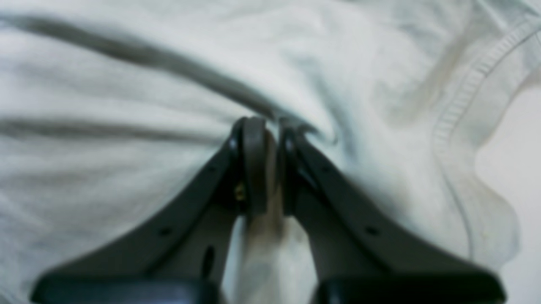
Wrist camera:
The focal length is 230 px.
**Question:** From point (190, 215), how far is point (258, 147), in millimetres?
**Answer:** 40

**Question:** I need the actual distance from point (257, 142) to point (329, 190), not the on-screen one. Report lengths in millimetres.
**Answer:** 36

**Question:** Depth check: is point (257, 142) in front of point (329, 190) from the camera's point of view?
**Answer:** Nope.

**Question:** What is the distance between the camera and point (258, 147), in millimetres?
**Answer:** 94

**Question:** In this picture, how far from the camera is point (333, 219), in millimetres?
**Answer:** 66

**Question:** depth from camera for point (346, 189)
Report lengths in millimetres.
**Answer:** 73

